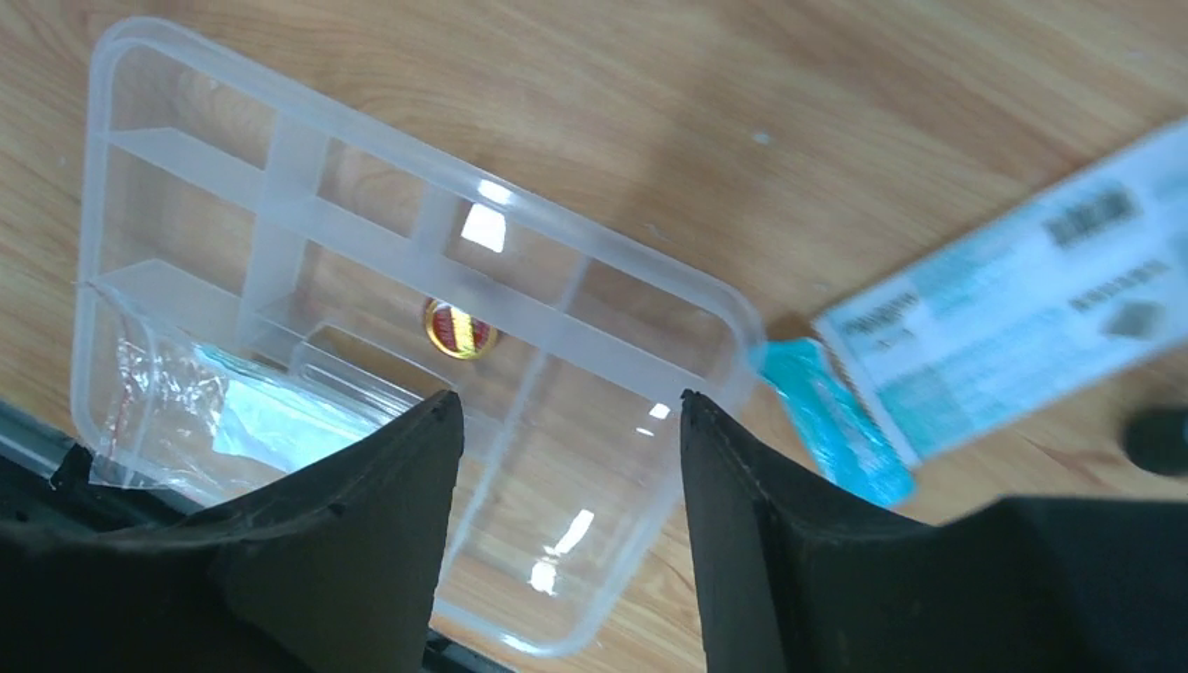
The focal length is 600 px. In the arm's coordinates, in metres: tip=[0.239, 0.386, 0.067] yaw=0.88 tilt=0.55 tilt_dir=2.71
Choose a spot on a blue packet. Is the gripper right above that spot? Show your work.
Blue packet: at (852, 449)
Going straight down, the gripper lands at: (594, 337)
Gap right in the image ≈ 0.083 m
Gap up in the image ≈ -0.033 m
Image right, in the arm's axes = (cos(yaw), sin(yaw)) = (cos(0.88), sin(0.88)) = (0.637, 0.771)
Image up, in the arm's axes = (-sin(yaw), cos(yaw)) = (-0.771, 0.637)
Move = gap right × image right + gap up × image up = 0.083 × (0.637, 0.771) + (-0.033) × (-0.771, 0.637) = (0.078, 0.043) m
New position = tip + move = (0.239, 0.386) + (0.078, 0.043) = (0.317, 0.429) m
Length of the move = √(0.078² + 0.043²) = 0.089 m
Lined up (within 0.02 m)? 0.089 ≥ 0.02, so no
